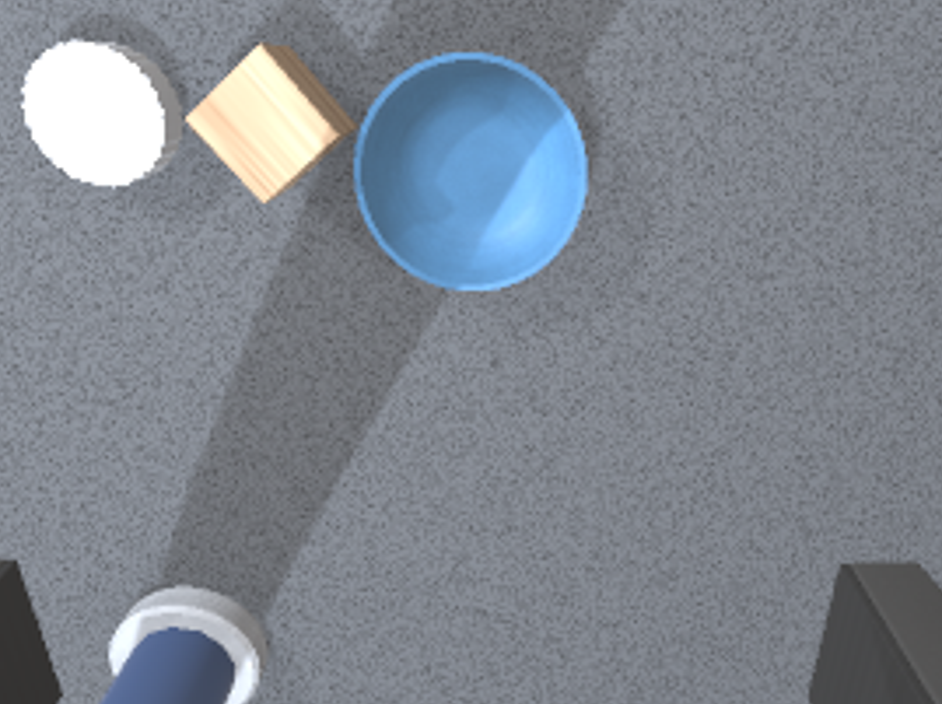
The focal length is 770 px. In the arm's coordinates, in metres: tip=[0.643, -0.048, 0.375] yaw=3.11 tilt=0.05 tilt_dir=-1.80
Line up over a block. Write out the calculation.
Block: pixel (271, 120)
Spot straight below the gripper: (484, 214)
Error right in the picture ≈ -0.087 m
Error up in the picture ≈ 0.045 m
Picture right, in the arm's axes = (cos(yaw), sin(yaw)) = (cos(3.11), sin(3.11)) = (-1.000, 0.032)
Picture up, in the arm's axes = (-sin(yaw), cos(yaw)) = (-0.032, -1.000)
Move = error right · picture right + error up · picture up = -0.087 · (-1.000, 0.032) + 0.045 · (-0.032, -1.000) = (0.086, -0.048) m
New position = tip + move = (0.643, -0.048) + (0.086, -0.048) = (0.729, -0.096) m
Distance to move = √(0.086² + (-0.048)²) = 0.098 m
Lined up before the move (within 0.02 m)? 0.098 ≥ 0.02, so no
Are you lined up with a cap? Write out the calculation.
Cap: pixel (103, 113)
Spot straight below the gripper: (484, 214)
Error right in the picture ≈ -0.166 m
Error up in the picture ≈ 0.045 m
Picture right, in the arm's axes = (cos(yaw), sin(yaw)) = (cos(3.11), sin(3.11)) = (-1.000, 0.032)
Picture up, in the arm's axes = (-sin(yaw), cos(yaw)) = (-0.032, -1.000)
Move = error right · picture right + error up · picture up = -0.166 · (-1.000, 0.032) + 0.045 · (-0.032, -1.000) = (0.165, -0.050) m
New position = tip + move = (0.643, -0.048) + (0.165, -0.050) = (0.808, -0.098) m
Distance to move = √(0.165² + (-0.050)²) = 0.172 m
Lined up (within 0.02 m)? 0.172 ≥ 0.02, so no
